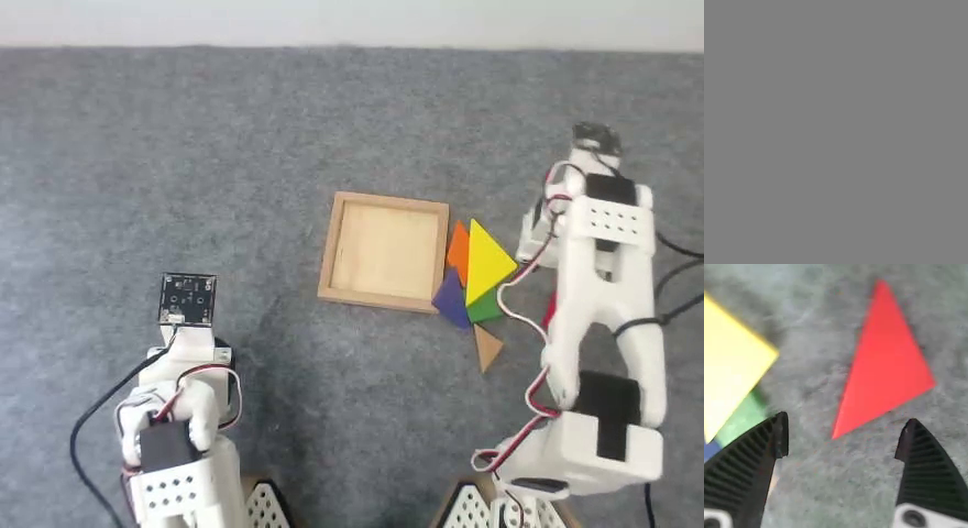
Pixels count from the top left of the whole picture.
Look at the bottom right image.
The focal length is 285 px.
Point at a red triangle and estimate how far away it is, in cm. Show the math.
Location: (886, 359)
Edges: (854, 358), (934, 382)
Apparent span = √((934 - 854)² + (382 - 358)²) = 84 px
Actual span ≈ 5.0 cm
Distance = focal length × actual span / apparent span = 285 × 5.0 / 84 = 17.0 cm
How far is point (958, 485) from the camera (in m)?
0.085
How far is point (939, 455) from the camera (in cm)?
9.9
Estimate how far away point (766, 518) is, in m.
0.207
